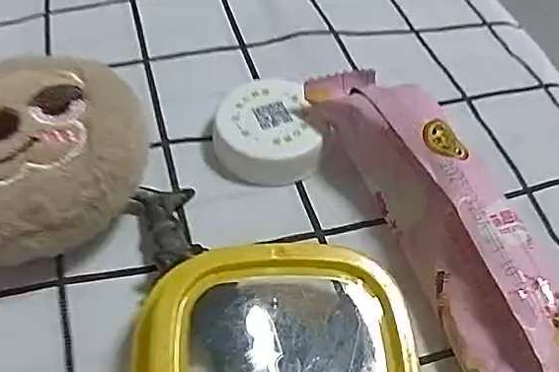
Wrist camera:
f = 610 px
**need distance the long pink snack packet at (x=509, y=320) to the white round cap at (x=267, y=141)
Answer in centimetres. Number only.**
9

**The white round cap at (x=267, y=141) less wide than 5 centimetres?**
yep

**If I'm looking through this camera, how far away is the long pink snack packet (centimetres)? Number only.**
14

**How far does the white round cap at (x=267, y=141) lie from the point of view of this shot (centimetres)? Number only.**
19

